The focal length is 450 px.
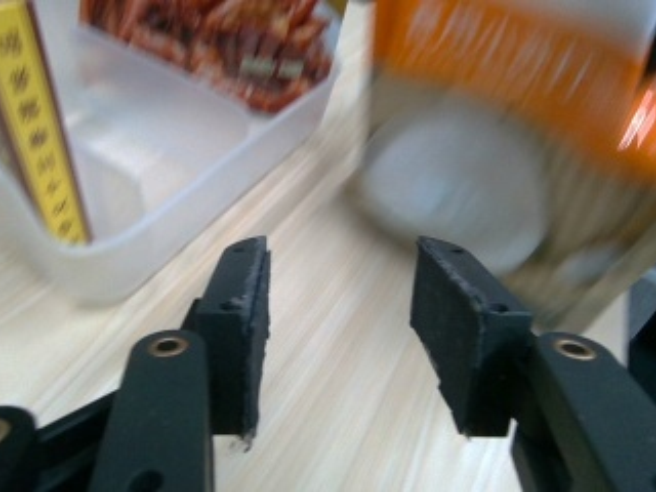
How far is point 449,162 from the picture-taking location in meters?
0.21

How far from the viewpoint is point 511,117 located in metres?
0.19

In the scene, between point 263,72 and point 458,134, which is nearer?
point 458,134

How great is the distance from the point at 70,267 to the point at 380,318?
0.15m

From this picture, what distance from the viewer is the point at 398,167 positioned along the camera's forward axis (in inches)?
8.95

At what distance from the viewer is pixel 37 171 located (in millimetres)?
162

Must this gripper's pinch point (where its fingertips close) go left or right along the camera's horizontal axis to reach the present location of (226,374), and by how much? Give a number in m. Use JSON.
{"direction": "left", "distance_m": 0.021}

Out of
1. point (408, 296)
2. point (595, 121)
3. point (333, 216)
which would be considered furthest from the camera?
point (333, 216)

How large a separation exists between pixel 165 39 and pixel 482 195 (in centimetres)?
20.9

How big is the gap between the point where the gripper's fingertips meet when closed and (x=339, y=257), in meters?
0.14

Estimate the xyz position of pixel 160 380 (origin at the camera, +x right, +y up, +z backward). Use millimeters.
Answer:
(-24, -19, -61)

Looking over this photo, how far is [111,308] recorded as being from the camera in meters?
0.20

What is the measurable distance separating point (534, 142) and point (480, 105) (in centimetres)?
2.7

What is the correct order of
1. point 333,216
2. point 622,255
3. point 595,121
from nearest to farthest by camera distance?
point 595,121 → point 622,255 → point 333,216

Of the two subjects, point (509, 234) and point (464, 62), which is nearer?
point (464, 62)

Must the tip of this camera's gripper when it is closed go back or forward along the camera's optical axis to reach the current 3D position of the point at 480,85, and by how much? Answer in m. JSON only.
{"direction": "forward", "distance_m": 0.072}

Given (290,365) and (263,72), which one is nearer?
(290,365)

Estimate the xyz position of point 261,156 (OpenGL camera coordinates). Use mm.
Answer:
(-38, 51, -252)

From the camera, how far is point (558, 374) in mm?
65

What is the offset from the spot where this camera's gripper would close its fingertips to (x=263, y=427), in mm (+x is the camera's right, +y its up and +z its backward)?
(-30, -68, -71)

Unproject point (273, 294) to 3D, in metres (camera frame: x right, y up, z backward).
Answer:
(-0.028, -0.025, -0.229)

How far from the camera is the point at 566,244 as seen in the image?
20.8cm

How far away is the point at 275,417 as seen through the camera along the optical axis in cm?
18.9

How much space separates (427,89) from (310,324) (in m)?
0.12

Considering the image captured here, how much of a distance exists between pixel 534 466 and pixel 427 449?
136 millimetres

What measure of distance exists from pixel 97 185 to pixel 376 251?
0.15 metres

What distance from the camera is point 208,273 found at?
0.23m
